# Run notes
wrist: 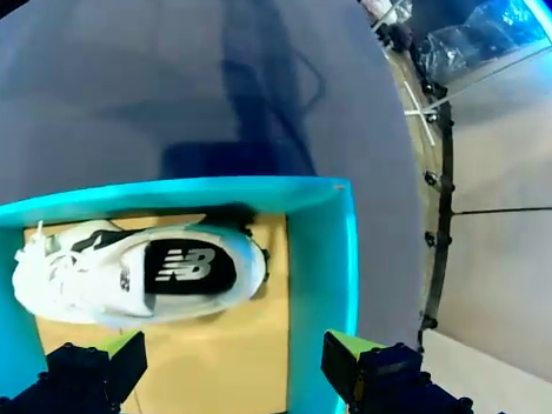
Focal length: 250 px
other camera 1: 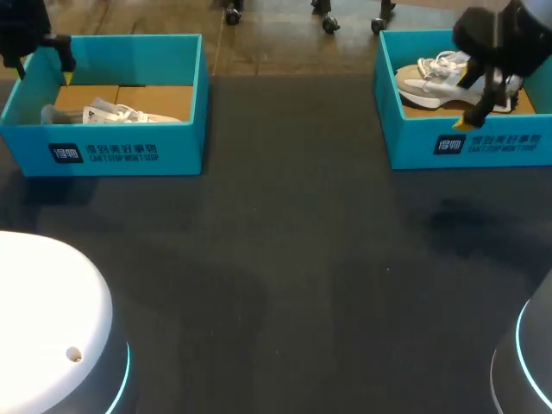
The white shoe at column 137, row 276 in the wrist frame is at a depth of 5.8 inches.
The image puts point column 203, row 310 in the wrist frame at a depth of 7.2 inches.
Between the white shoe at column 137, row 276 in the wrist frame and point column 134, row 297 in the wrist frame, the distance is 0.6 inches.
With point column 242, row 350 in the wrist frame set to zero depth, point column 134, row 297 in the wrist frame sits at -4.7 inches.
